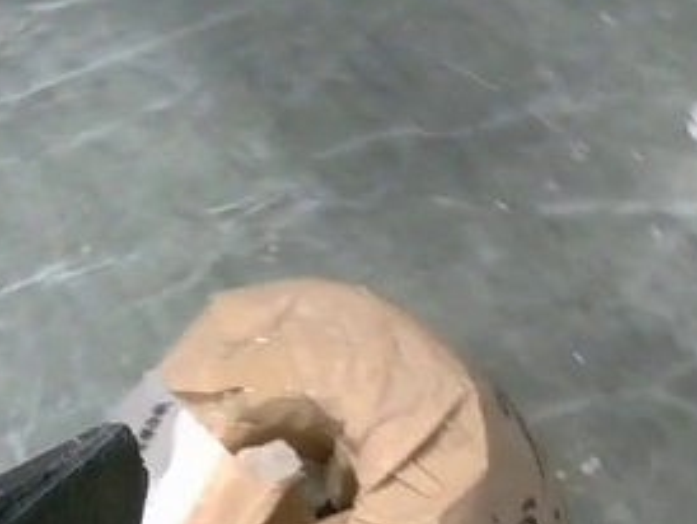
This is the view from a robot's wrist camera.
Give the depth of the spot at pixel (90, 515) relative to the camera. -> Somewhere near 13.3 centimetres.
Estimate the camera's range to the spot at pixel (90, 263). -> It's about 46.8 centimetres away.
depth from camera for the spot at pixel (596, 423) -> Maybe 34.8 centimetres.
From the camera's point of view, is the spot at pixel (138, 138) or the spot at pixel (479, 497) farther away? -> The spot at pixel (138, 138) is more distant.
How far back from the lens is the spot at pixel (616, 240)? -> Maybe 36.8 centimetres.
what depth is the spot at pixel (326, 128) at -> It's roughly 44.0 centimetres from the lens.
